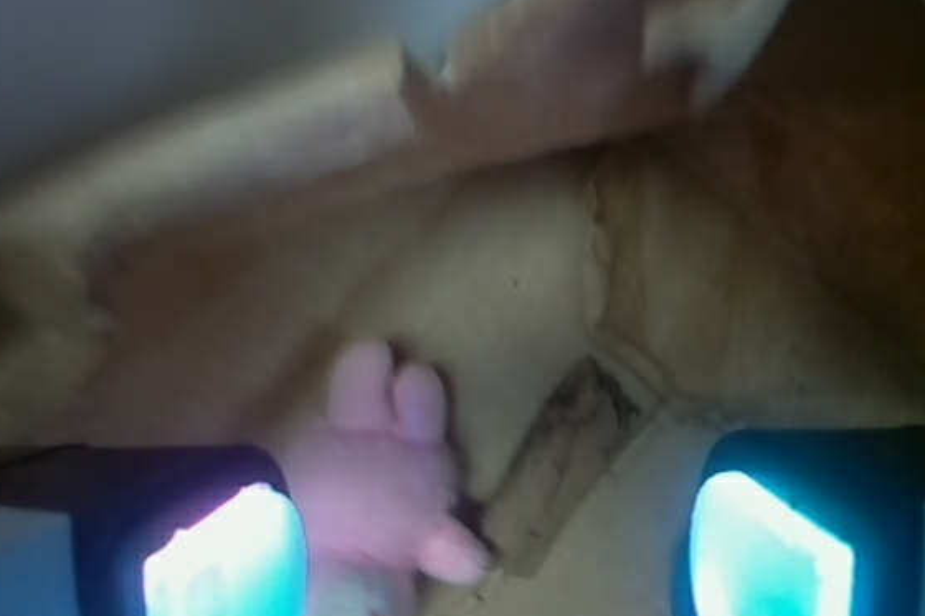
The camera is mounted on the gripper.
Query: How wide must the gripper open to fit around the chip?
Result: 2.0 cm
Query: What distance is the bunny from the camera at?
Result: 12.4 cm
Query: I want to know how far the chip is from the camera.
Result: 13.4 cm
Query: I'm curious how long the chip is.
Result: 5.4 cm
